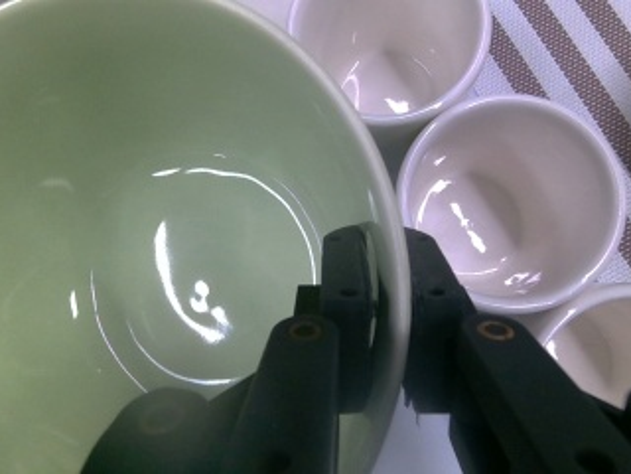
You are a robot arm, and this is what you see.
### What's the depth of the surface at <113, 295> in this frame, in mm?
Approximately 171 mm.

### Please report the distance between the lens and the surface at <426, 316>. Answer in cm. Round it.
7 cm.

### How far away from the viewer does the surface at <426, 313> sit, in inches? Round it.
The surface at <426, 313> sits about 3 in away.

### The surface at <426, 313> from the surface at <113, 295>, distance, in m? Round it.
Approximately 0.14 m.

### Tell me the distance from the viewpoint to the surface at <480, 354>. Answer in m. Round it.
Maybe 0.06 m.

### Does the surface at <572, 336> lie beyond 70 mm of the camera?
yes

